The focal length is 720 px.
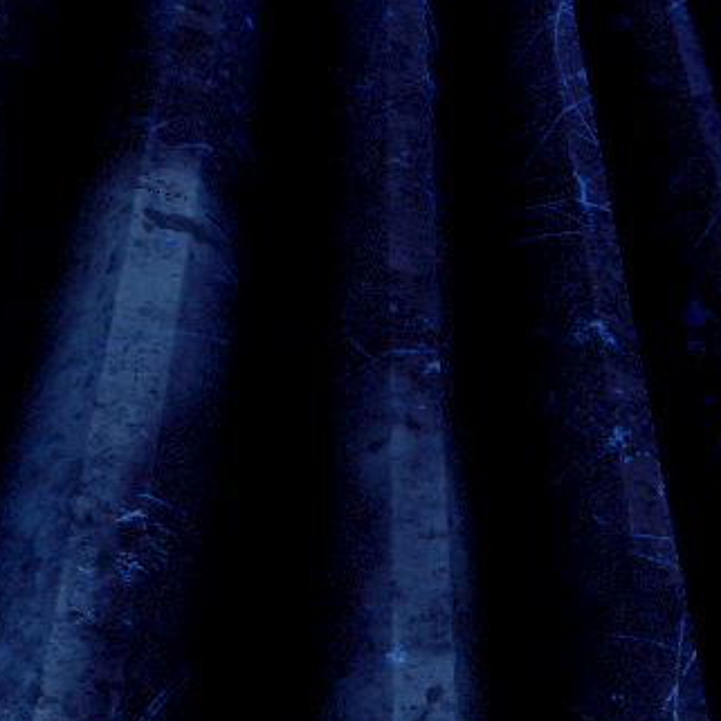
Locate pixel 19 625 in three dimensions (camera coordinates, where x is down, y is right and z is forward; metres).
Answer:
(0.38, -0.49, 1.01)

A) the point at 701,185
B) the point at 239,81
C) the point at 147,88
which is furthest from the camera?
the point at 701,185

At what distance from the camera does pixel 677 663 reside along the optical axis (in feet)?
3.96

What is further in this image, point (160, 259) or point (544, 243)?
point (544, 243)

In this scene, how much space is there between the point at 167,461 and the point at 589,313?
3.34ft

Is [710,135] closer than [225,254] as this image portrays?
No

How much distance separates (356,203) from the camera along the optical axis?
1.73 m

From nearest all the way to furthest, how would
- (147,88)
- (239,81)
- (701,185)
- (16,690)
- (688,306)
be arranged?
1. (16,690)
2. (147,88)
3. (239,81)
4. (688,306)
5. (701,185)

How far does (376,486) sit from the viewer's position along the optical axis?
1279mm

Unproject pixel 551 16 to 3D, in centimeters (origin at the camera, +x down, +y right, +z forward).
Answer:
(-100, 58, 235)

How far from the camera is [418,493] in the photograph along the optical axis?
1.27 m

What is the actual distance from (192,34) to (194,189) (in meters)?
0.46

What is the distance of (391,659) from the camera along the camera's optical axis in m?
1.08

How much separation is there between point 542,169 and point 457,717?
1.46 metres

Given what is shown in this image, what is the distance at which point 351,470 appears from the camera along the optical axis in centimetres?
132

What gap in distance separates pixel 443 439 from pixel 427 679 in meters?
0.46

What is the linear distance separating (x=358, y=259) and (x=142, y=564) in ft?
2.70

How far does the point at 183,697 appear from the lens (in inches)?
41.0

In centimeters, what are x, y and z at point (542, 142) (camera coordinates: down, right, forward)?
(-57, 50, 206)

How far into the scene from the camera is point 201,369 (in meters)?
1.35

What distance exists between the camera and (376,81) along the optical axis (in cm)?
194

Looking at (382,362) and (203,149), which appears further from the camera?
(203,149)

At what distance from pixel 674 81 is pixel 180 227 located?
1.78 m
